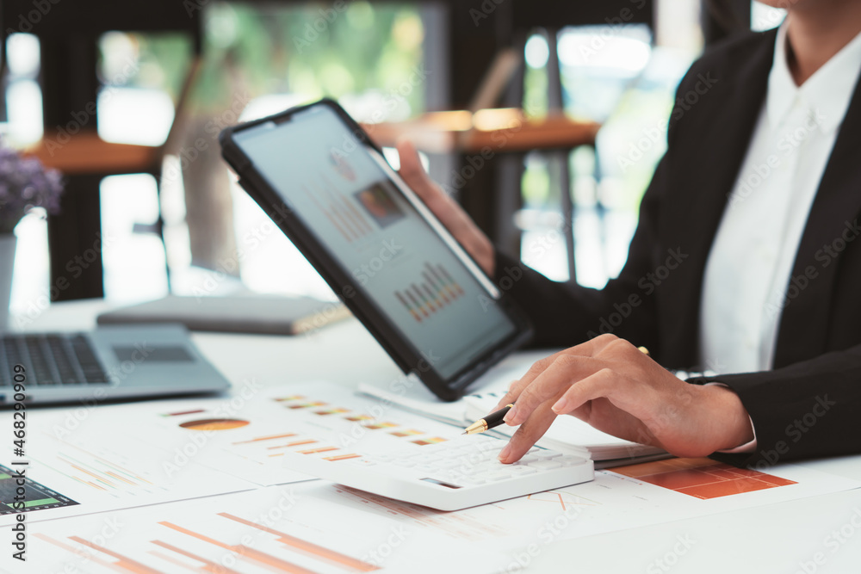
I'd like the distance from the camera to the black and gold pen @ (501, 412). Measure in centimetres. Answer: 84.4
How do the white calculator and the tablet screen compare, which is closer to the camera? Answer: white calculator
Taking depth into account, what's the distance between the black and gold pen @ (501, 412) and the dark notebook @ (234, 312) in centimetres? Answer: 59.0
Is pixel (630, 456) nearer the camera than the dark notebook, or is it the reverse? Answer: pixel (630, 456)
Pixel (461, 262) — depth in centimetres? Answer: 116.1
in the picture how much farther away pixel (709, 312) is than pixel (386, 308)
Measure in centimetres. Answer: 21.0
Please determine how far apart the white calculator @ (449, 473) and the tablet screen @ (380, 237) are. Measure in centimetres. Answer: 30.2
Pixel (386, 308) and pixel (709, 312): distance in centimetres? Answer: 34.1
